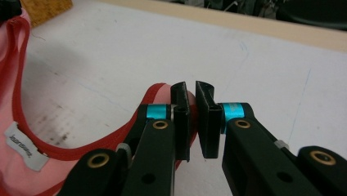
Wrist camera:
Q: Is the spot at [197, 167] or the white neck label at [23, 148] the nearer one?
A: The spot at [197, 167]
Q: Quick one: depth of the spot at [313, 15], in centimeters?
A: 68.7 centimeters
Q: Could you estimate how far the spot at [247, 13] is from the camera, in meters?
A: 1.406 meters
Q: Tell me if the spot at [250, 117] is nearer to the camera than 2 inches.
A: No
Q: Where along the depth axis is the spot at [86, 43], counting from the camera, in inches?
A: 12.1 inches
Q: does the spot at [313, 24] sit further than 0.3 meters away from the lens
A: Yes
